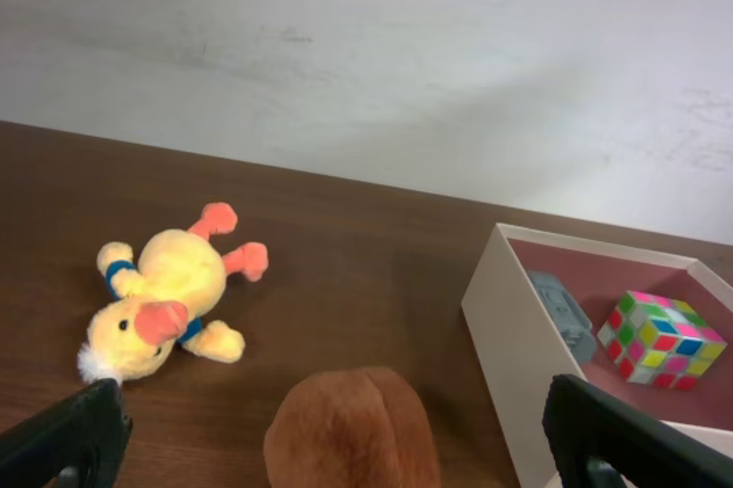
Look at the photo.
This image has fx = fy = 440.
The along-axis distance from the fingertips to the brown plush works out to 6.1 centimeters.
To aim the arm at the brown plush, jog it 0.4 centimeters right and 8.4 centimeters down.
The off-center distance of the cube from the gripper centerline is 25.5 centimeters right.
